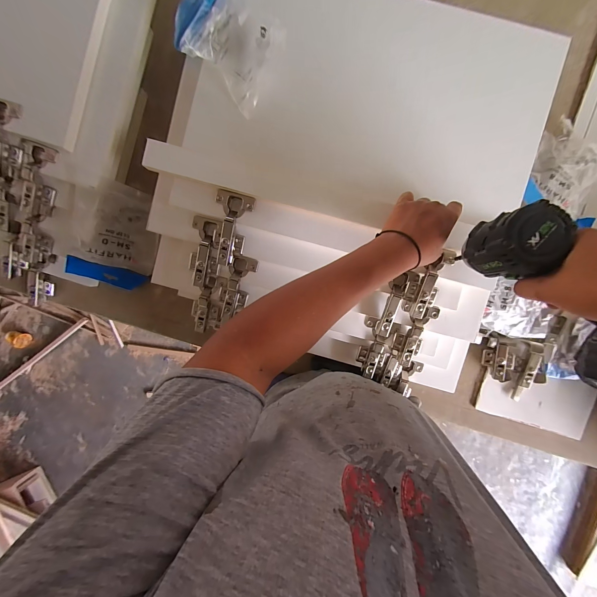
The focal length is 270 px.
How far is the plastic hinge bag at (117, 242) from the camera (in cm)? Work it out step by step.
Opposite edges: (113, 182), (113, 286)
Actual span ≈ 19.2 cm
Span in the image = 286 − 182 = 104 px
Distance = focal length × actual span ÷ span in the image = 270 × 19.2 ÷ 104 = 49.8 cm
